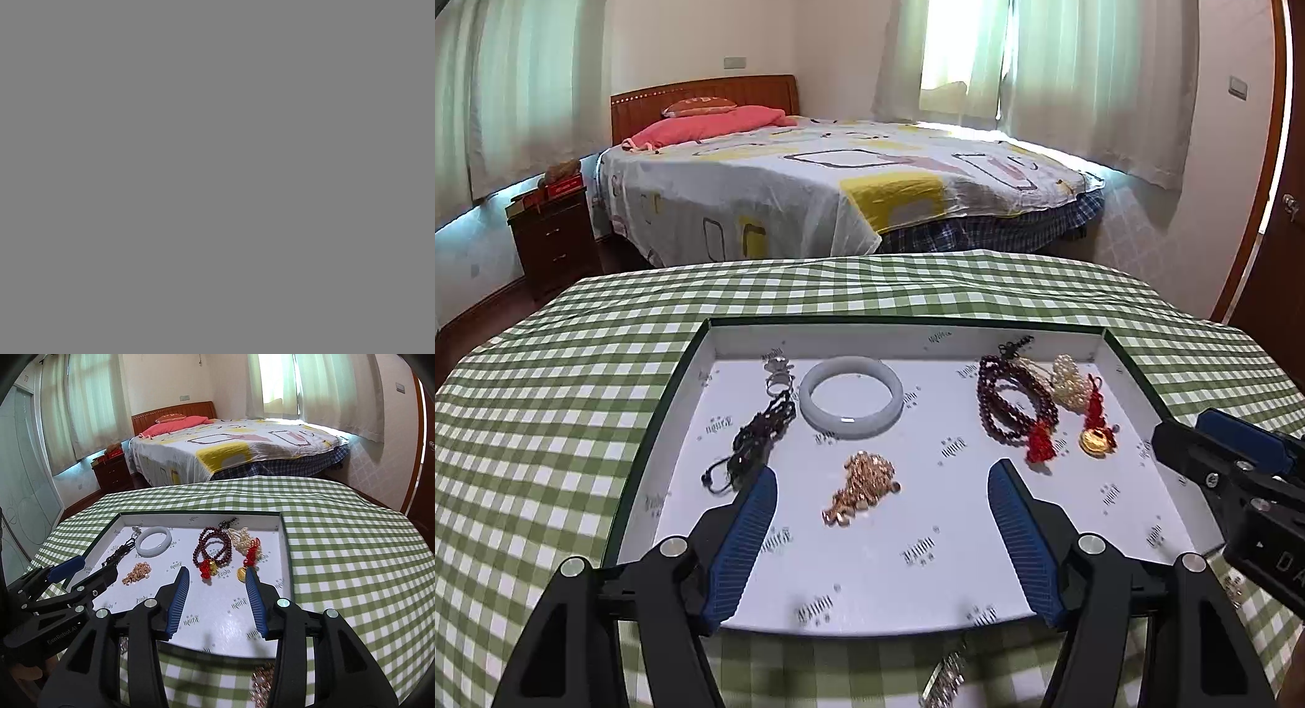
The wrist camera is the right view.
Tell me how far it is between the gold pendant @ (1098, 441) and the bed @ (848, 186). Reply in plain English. Between the gold pendant @ (1098, 441) and the bed @ (848, 186), the distance is 45.0 cm.
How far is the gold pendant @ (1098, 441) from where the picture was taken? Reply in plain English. The z-distance from the camera to the gold pendant @ (1098, 441) is 22.0 cm.
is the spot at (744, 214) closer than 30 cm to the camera no
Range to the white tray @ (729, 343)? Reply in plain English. The white tray @ (729, 343) is at a depth of 28.0 cm.
